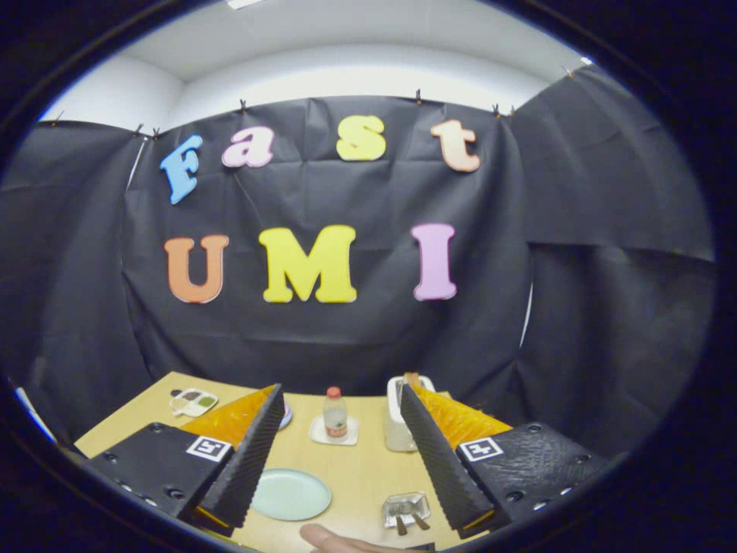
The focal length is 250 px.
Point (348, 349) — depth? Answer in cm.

88.0 cm

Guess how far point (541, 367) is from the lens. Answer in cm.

70.1 cm

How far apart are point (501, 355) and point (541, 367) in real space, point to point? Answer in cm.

19.9 cm

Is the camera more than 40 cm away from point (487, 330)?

yes

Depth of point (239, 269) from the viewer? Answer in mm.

858 mm

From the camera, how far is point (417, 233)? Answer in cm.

88.3 cm

